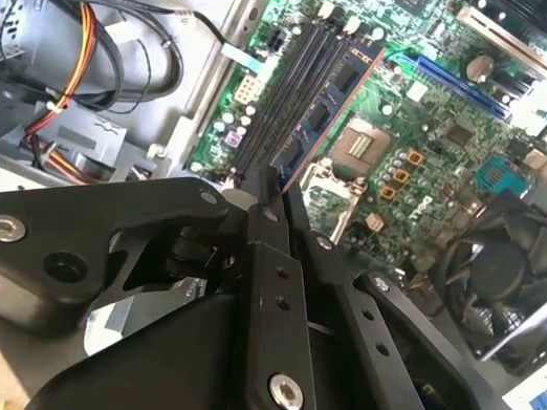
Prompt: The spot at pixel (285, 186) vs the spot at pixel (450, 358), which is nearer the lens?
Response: the spot at pixel (450, 358)

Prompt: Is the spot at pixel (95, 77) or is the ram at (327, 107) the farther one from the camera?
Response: the spot at pixel (95, 77)

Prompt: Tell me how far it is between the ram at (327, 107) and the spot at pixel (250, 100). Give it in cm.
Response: 17.8 centimeters

